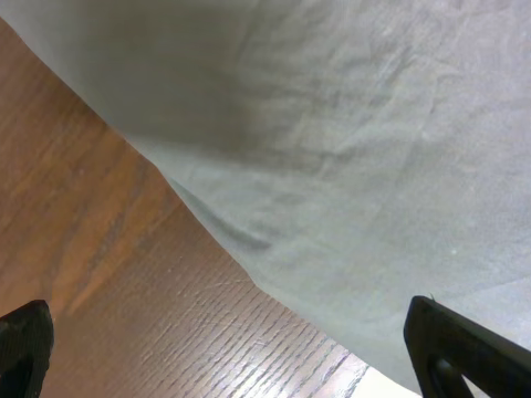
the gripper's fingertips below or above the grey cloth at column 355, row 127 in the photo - below
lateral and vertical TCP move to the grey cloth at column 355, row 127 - right by 7 cm and up by 3 cm
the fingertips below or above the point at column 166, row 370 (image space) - above
